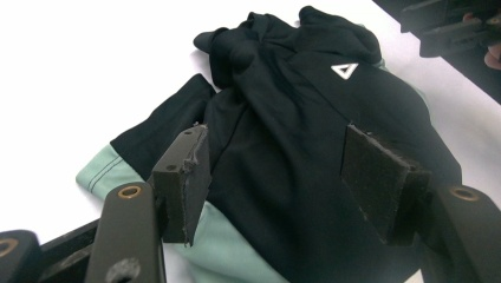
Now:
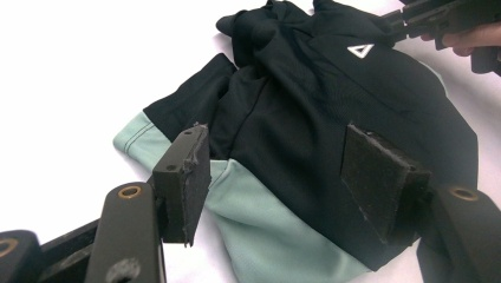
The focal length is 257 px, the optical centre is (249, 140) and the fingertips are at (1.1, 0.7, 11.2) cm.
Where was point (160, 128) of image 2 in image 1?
[129, 162]
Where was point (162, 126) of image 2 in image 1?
[131, 160]
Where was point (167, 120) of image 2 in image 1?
[136, 153]
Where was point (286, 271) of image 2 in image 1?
out of view
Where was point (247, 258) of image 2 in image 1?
out of view
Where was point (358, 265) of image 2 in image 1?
out of view
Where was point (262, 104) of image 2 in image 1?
[240, 136]
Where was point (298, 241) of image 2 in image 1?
out of view
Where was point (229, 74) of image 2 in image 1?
[207, 98]
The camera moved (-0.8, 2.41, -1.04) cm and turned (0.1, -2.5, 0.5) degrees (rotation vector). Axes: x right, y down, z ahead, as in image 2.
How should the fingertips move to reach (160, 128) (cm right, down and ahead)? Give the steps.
Same point in image 1: (129, 162)
Lens distortion: small
Without the rotation = (129, 162) rotated by (-0.1, 2.5, -0.5) degrees = (143, 163)
Disparity in y = 163 − 128 = 35 px
Pixels from centre = 163 − 140 = 23 px
Depth = (focal length × move down − pixels from centre × move ahead) / disparity = (257 × 2.41 − 23 × (-1.04)) / 35 = (619.37 − (-23.92)) / 35 = 643.29 / 35 = 18.4 cm
Right of the camera = (x − centre x) × depth / focal length = (160 − 249) × 18.4 / 257 = -6.4 cm
Down from the camera = (y − centre y) × depth / focal length = (128 − 140) × 18.4 / 257 = -0.9 cm
Offset = (right, down, depth) − fingertips = (-6.4, -0.9, 18.4) − (1.1, 0.7, 11.2) = (-7.5, -1.6, 7.2) cm
Between the fingers? no
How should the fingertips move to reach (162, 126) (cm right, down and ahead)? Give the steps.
Same point in image 1: (131, 160)
Lens distortion: small
Without the rotation = (131, 160) rotated by (-0.1, 2.5, -0.5) degrees = (144, 161)
Disparity in y = 161 − 126 = 35 px
Pixels from centre = 161 − 140 = 21 px
Depth = (focal length × move down − pixels from centre × move ahead) / disparity = (257 × 2.41 − 21 × (-1.04)) / 35 = (619.37 − (-21.84)) / 35 = 641.21 / 35 = 18.3 cm
Right of the camera = (x − centre x) × depth / focal length = (162 − 249) × 18.3 / 257 = -6.2 cm
Down from the camera = (y − centre y) × depth / focal length = (126 − 140) × 18.3 / 257 = -1.0 cm
Offset = (right, down, depth) − fingertips = (-6.2, -1.0, 18.3) − (1.1, 0.7, 11.2) = (-7.3, -1.7, 7.1) cm
Between the fingers? no
